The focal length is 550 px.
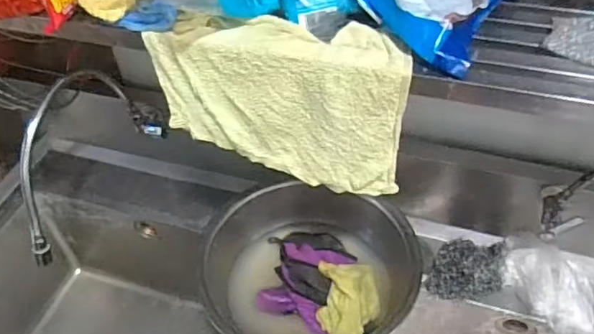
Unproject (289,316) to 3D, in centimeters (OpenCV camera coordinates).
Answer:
(-1.2, 24.3, 89.1)

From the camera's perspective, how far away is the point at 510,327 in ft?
3.173

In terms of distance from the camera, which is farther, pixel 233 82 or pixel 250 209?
pixel 250 209

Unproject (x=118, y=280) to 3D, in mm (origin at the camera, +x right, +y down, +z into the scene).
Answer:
(-422, 268, 1289)

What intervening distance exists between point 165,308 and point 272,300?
43.2 centimetres

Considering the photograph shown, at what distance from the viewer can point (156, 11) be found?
1.935ft

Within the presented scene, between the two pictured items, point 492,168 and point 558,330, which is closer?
point 558,330

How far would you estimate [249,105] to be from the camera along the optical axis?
61.7cm

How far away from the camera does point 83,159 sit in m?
1.179

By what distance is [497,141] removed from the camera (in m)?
0.974

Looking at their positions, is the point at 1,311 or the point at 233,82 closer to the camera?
the point at 233,82

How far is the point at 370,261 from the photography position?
0.929 meters

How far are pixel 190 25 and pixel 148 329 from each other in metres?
0.818

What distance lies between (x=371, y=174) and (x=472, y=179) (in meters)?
0.461

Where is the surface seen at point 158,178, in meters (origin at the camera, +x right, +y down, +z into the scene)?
(-0.286, 0.024, 1.129)

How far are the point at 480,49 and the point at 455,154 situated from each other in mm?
483

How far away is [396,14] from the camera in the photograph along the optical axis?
0.531 metres

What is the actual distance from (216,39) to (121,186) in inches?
24.75

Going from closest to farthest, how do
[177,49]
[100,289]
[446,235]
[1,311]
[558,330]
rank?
[177,49] < [558,330] < [446,235] < [1,311] < [100,289]

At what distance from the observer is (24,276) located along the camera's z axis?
116.2 centimetres

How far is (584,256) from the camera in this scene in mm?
960

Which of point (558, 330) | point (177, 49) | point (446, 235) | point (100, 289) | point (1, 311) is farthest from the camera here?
point (100, 289)

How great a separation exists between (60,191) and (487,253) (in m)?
0.831
